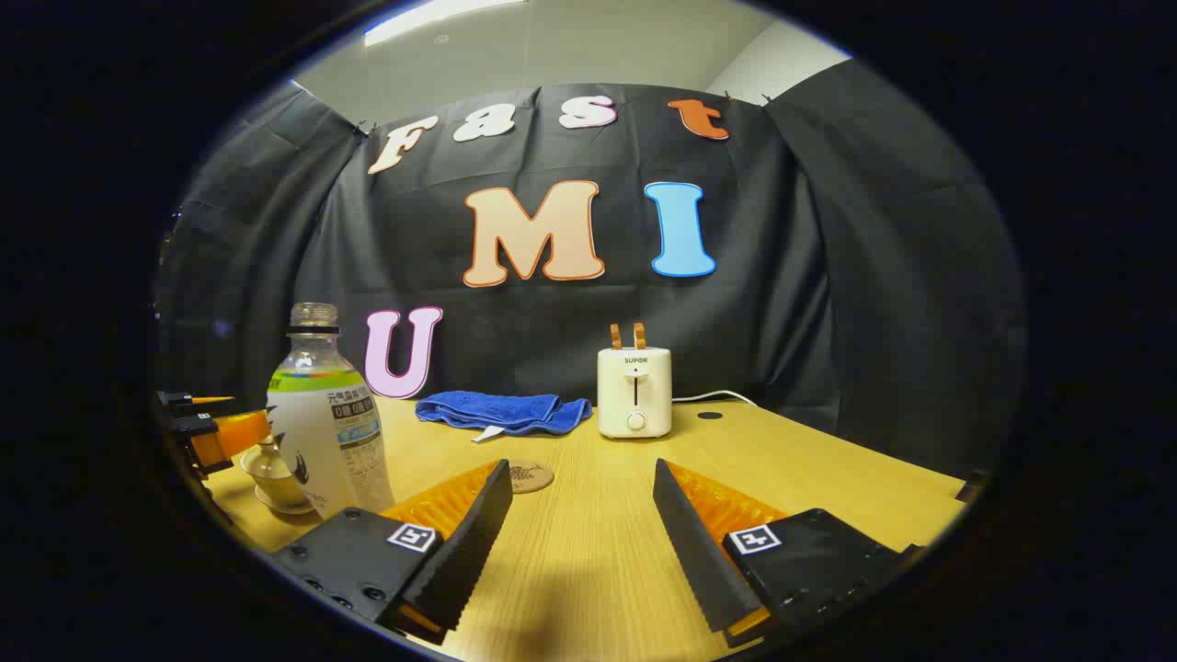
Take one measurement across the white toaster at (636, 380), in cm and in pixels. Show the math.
Actual size ≈ 12.9 cm
Opposite edges: (598, 380), (672, 381)
Apparent size = √((672 - 598)² + (381 - 380)²) = 74 px
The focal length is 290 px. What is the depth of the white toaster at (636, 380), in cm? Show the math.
Depth = focal length · actual size / apparent size = 290 · 12.9 / 74 = 50.6 cm
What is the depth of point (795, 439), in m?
0.391
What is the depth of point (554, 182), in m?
0.774
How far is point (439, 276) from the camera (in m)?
0.729
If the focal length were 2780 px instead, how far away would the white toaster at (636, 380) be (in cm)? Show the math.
Depth = focal length · actual size / apparent size = 2780 · 12.9 / 74 = 484.6 cm
